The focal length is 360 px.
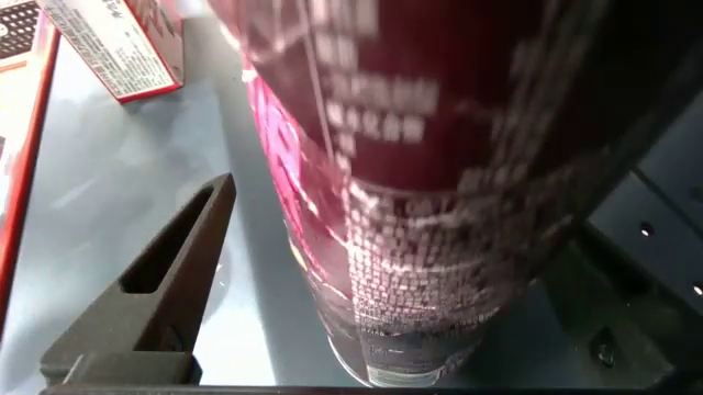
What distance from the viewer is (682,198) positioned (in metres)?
0.12

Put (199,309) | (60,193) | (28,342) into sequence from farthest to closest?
(60,193), (28,342), (199,309)

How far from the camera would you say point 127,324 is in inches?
2.74

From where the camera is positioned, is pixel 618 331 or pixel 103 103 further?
pixel 103 103

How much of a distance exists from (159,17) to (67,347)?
0.28m

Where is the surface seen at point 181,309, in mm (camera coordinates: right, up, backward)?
(-39, -26, -83)

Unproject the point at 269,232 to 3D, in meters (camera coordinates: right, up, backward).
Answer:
(-0.046, -0.020, -0.209)

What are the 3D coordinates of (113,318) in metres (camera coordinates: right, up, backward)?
(-0.046, -0.024, -0.070)

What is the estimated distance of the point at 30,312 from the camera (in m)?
0.20

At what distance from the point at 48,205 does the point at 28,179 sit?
31mm

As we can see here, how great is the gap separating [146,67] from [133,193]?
0.299 feet

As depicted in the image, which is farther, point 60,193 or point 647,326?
point 60,193

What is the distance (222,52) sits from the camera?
0.954 feet

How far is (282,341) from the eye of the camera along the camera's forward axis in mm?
174

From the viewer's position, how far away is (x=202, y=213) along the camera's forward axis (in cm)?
9.8

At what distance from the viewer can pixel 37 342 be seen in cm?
18.6

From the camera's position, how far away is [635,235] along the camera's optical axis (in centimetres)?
13.8

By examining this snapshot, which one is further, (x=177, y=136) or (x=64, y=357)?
(x=177, y=136)

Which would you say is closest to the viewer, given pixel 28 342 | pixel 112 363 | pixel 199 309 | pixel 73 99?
pixel 112 363

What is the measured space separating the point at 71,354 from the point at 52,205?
219 millimetres

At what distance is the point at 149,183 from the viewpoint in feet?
0.78

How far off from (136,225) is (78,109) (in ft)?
0.41

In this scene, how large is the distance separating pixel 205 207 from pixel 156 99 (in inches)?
8.46
